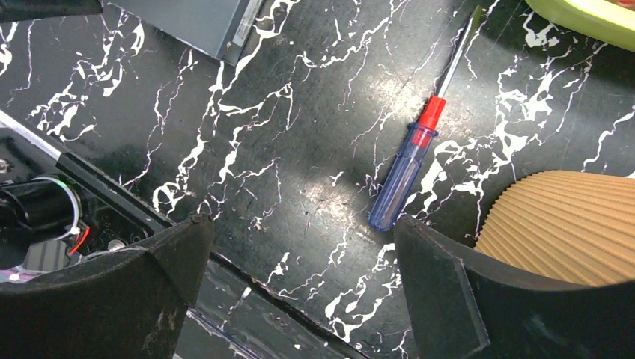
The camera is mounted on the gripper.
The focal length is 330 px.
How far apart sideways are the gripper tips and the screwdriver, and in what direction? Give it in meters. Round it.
Right 0.07m
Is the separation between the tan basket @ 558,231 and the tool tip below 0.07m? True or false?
False
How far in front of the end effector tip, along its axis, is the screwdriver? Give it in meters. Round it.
Approximately 0.08m
